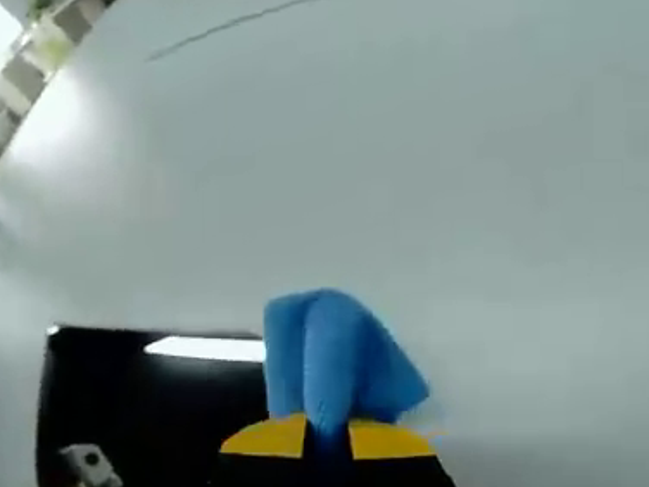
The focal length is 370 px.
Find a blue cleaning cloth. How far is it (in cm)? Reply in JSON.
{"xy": [333, 366], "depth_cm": 10.8}
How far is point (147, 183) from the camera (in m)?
0.291
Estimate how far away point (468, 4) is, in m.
0.257
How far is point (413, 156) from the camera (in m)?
0.209
